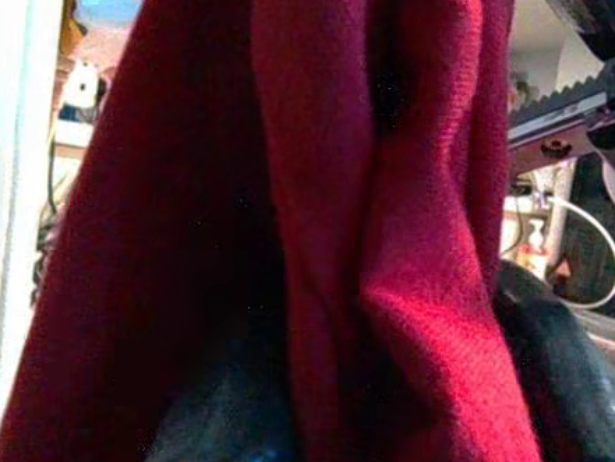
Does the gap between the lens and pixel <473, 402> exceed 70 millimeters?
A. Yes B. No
B. No
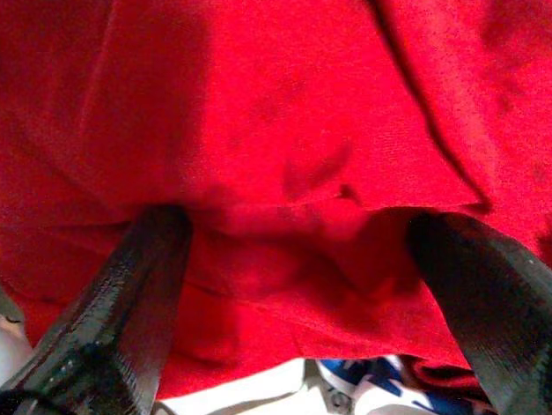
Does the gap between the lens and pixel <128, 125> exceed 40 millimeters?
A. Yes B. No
A. Yes
